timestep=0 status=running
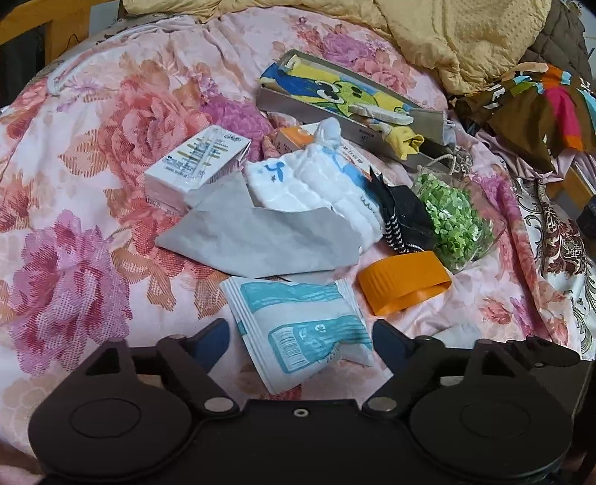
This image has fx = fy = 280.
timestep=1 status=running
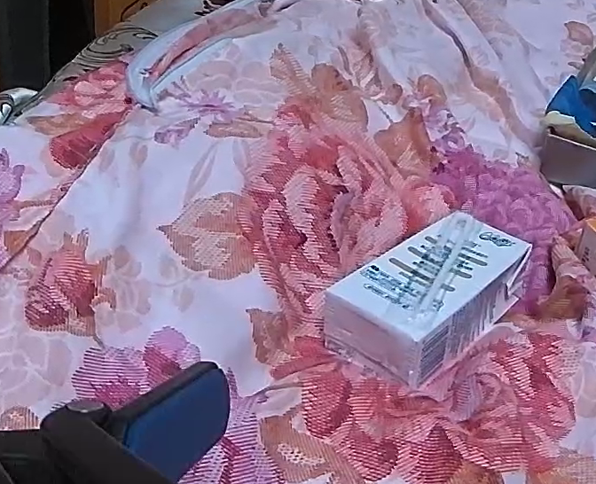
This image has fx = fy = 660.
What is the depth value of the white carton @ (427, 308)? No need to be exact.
The white carton @ (427, 308) sits about 291 mm away.
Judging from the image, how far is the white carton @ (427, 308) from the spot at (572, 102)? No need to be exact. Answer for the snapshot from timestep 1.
It comes to 283 mm.
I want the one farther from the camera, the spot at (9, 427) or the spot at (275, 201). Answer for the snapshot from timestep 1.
The spot at (275, 201).
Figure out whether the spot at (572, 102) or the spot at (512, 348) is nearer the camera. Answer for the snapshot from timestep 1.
The spot at (512, 348), I think.
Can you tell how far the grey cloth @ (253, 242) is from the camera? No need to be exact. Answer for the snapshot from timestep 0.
Maybe 182 mm.
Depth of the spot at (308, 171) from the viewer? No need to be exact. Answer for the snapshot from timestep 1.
The depth is 332 mm.
